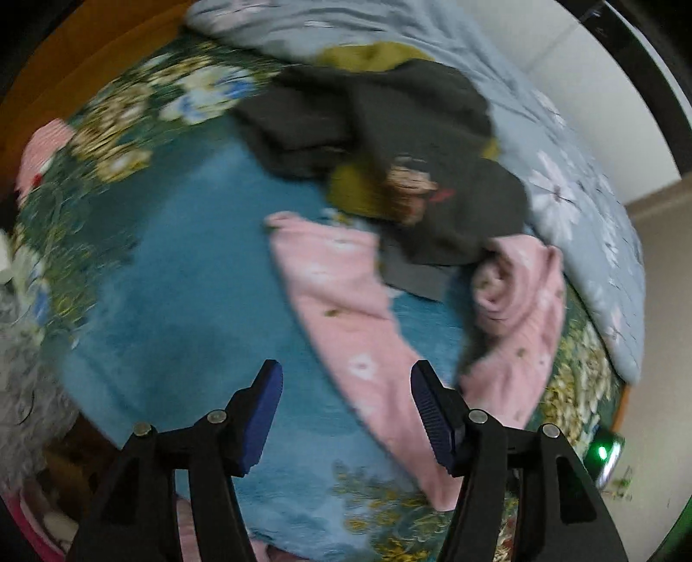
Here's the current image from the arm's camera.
1. Where in the image can you see a teal bedspread?
(181,281)
2. Who's farther from the camera here, the spot at pixel (540,155) or the spot at pixel (400,308)? Use a full sentence.
Depth comparison of the spot at pixel (540,155) and the spot at pixel (400,308): the farther is the spot at pixel (540,155).
3. 100 mm — is the spot at pixel (350,164) closer than that to the camera?
no
